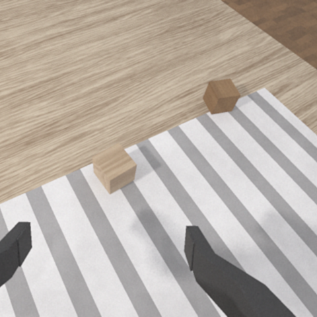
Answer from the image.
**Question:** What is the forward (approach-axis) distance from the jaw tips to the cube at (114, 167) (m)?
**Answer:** Approx. 0.088 m.

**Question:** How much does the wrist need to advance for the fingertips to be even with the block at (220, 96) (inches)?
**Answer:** Approx. 6.4 in.

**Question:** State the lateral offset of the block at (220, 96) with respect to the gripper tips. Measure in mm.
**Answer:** Right: 107 mm.

